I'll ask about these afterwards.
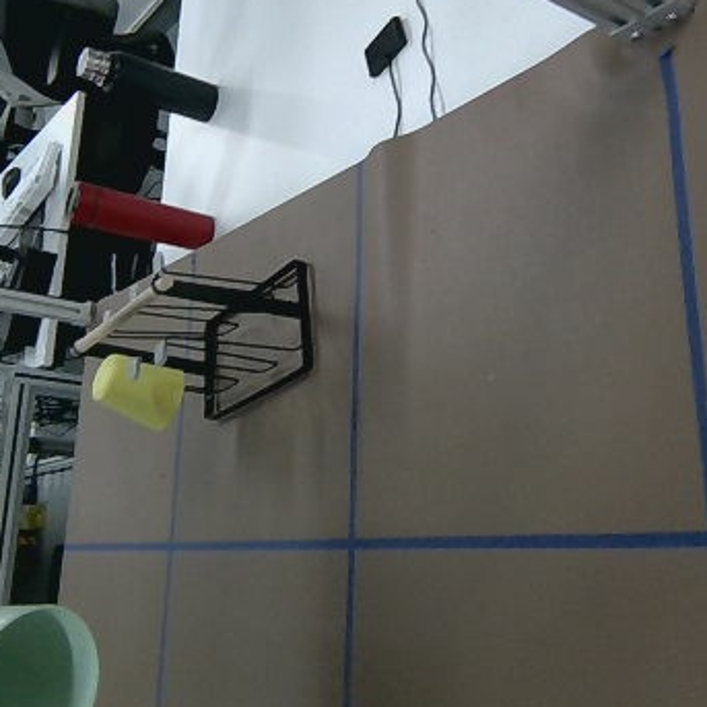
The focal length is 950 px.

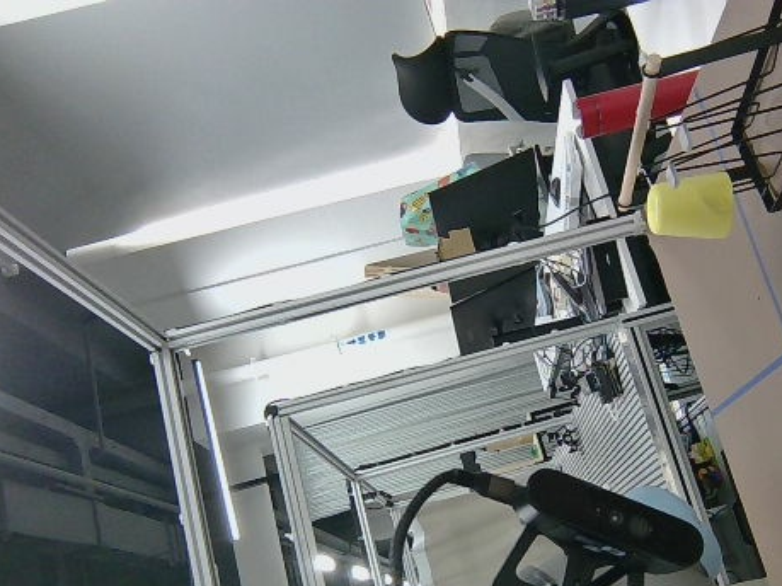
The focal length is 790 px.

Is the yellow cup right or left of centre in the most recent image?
Right
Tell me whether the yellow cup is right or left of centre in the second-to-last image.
Left
